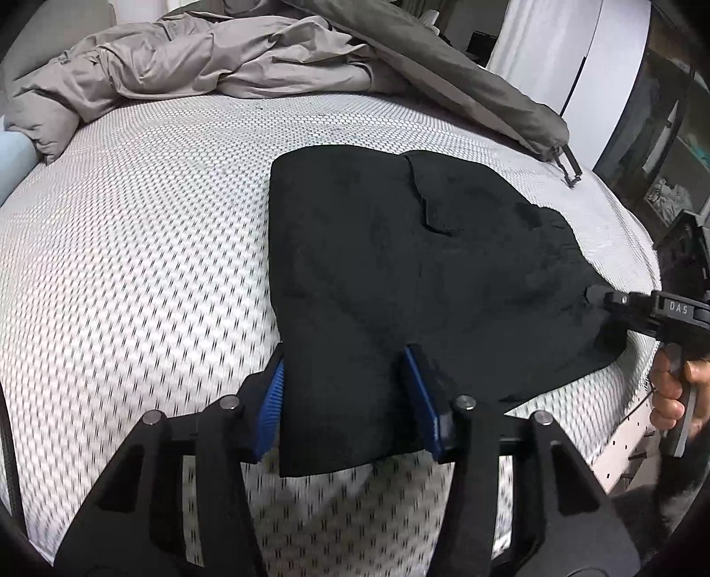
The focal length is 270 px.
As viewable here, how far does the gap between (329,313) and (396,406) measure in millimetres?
56

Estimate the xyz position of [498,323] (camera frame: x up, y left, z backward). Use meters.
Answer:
(-0.025, -0.093, -0.154)

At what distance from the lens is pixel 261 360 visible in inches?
5.09

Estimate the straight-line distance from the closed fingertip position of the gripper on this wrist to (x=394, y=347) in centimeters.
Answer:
2.3

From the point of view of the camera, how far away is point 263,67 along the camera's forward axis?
43.2 cm

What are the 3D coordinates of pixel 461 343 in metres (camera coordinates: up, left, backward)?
(-0.033, -0.063, -0.143)

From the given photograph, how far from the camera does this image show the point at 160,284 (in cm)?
14.2

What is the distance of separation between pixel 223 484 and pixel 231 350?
90 mm

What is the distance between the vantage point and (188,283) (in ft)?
0.485

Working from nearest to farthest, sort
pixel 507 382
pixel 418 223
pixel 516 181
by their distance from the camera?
1. pixel 507 382
2. pixel 418 223
3. pixel 516 181

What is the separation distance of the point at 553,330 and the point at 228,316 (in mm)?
213

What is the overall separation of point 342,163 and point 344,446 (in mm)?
203

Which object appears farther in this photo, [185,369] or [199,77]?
[199,77]

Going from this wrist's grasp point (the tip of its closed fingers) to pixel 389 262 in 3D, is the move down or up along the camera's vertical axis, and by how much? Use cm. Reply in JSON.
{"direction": "up", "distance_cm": 4.8}

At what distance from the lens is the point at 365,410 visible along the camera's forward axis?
0.111 m

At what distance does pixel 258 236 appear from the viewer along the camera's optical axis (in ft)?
0.604

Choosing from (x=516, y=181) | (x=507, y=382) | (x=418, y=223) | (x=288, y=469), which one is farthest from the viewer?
(x=516, y=181)

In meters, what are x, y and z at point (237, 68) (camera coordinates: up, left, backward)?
(0.476, 0.247, -0.428)

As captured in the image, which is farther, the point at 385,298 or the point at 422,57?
the point at 422,57

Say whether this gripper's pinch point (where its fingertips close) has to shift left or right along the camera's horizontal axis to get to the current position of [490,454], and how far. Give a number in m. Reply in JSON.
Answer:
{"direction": "right", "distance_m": 0.037}

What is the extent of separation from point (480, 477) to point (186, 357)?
13.6cm

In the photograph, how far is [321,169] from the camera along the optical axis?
207 millimetres

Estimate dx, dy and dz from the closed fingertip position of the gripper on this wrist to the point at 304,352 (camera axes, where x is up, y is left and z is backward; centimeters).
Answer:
(0.4, 2.0, 1.2)

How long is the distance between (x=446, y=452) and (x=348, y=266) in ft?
0.371

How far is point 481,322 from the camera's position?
0.503 feet

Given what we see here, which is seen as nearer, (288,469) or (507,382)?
(288,469)

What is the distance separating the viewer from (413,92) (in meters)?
0.552
